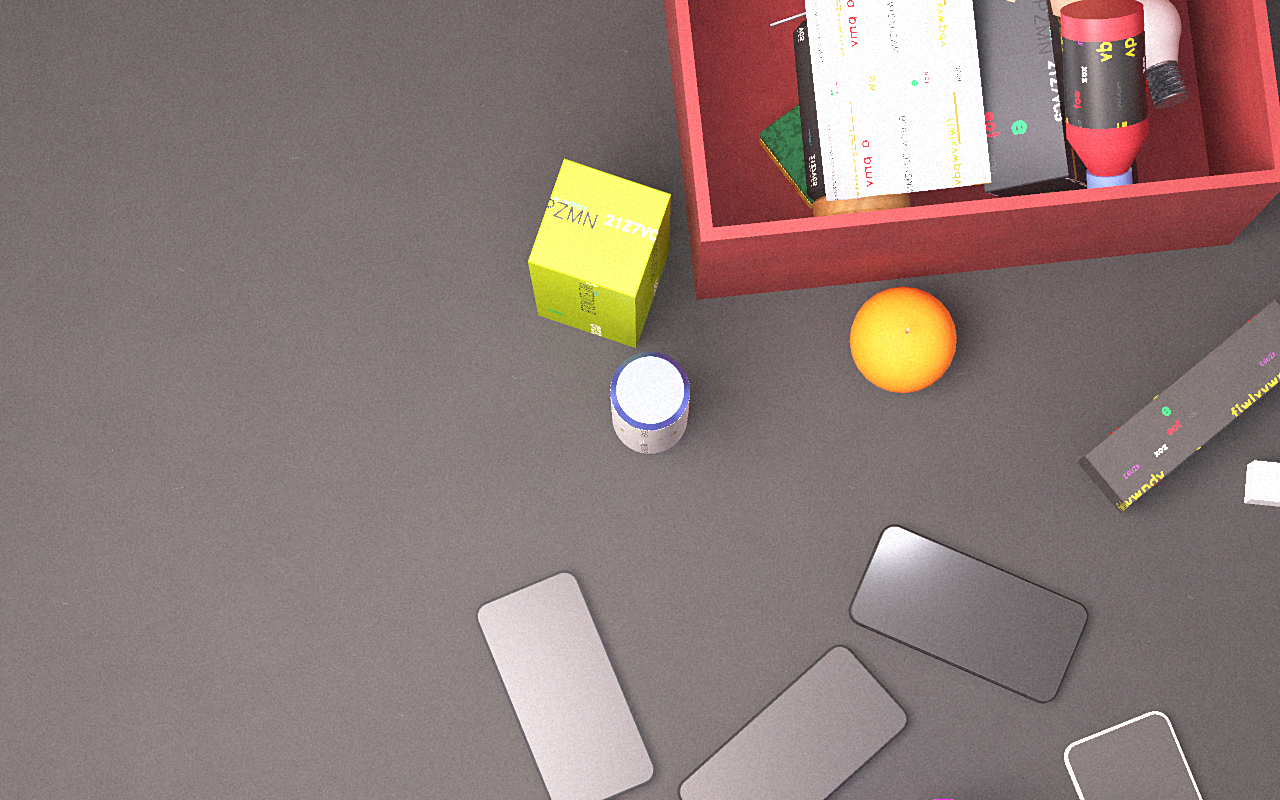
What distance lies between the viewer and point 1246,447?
231.1 centimetres

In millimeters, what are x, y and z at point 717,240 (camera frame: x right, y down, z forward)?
(50, -102, 2111)

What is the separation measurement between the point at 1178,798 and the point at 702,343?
17.98 inches

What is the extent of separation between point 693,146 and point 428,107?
0.977ft

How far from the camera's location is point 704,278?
224.4cm

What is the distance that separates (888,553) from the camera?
2293 mm

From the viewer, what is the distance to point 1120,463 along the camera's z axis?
2.270m

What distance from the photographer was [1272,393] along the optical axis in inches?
91.21

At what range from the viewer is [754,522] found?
7.561 ft

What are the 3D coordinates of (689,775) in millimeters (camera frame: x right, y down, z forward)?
(34, 259, 2273)

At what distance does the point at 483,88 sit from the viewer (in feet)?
7.705

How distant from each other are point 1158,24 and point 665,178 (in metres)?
0.361

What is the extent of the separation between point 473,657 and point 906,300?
0.389 metres

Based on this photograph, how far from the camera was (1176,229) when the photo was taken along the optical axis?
88.52 inches

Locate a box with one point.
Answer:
(600,252)
